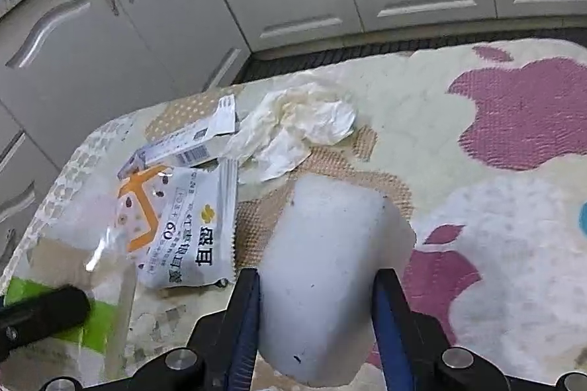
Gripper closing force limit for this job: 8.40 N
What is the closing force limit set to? 8.40 N
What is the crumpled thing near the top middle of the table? It looks like a crumpled white tissue.
Looking at the white foam block at pixel (325, 271), how wide is it in mm? 33
How far does the white foam block at pixel (325, 271) lie from the point of view of this shot in mm? 106
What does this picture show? A robot gripper is holding a white block-shaped object above a table covered with a patterned cloth, with packaging and a crumpled tissue nearby.
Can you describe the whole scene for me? A black gripper holds a white, rounded block over a table whose pale cover is printed with pink apple shapes. To the left lie a printed food packet, a small box, a clear plastic bag with a green band and a crumpled white tissue. Light-coloured cabinets with panelled doors stand in the background.
